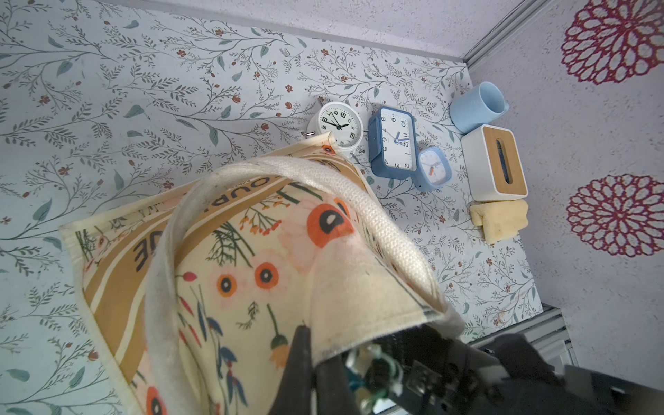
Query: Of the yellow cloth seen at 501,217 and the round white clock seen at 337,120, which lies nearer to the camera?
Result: round white clock
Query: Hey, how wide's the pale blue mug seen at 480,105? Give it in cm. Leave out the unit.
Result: 8.9
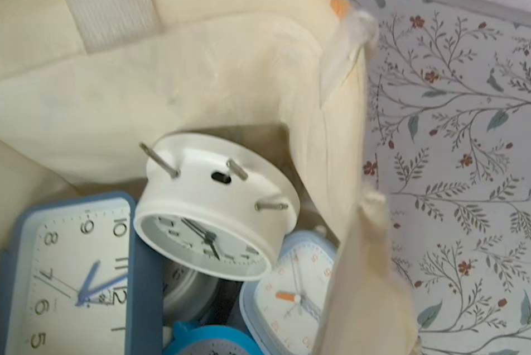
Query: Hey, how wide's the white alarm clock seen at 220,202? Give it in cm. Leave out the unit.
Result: 9.7
